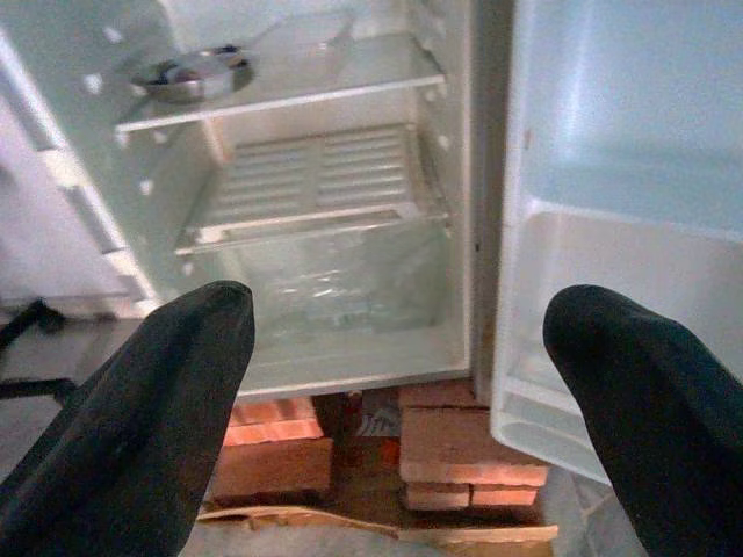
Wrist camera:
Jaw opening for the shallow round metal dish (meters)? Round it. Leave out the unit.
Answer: 0.05
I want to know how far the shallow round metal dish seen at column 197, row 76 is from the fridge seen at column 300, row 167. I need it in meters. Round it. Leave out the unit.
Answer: 0.21
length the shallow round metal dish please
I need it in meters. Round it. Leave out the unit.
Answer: 0.12
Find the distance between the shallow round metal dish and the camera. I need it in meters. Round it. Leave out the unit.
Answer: 0.49
